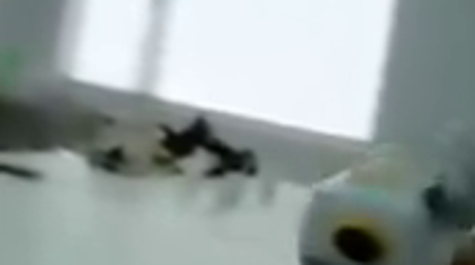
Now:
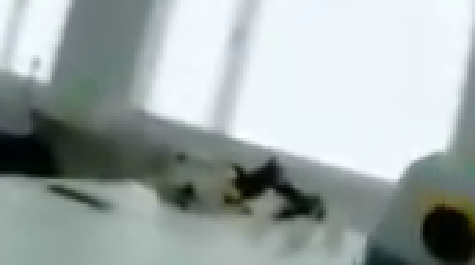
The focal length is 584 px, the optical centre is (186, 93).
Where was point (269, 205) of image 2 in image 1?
[199, 163]
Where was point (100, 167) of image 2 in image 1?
[29, 136]
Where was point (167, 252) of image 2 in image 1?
[100, 218]
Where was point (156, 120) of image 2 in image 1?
[82, 85]
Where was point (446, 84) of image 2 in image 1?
[371, 32]
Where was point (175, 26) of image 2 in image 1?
out of view
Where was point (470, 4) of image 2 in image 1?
out of view
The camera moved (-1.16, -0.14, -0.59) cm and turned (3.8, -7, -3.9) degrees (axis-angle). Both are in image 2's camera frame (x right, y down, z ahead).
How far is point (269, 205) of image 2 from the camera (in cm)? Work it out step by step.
Match in image 1: (199, 163)
Lens distortion: small
With the camera's turn undone = (199, 163) rotated by (-3.8, 7, 3.9) degrees = (265, 207)
Disparity in x = 265 − 269 = -4 px, too small to triangulate
Depth by eye ≈ 189.1 cm
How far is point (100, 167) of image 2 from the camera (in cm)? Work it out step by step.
Match in image 1: (29, 136)
Lens distortion: small
With the camera's turn undone = (29, 136) rotated by (-3.8, 7, 3.9) degrees = (99, 165)
Disparity in y = 165 − 167 = -2 px, too small to triangulate
Depth by eye ≈ 284.0 cm
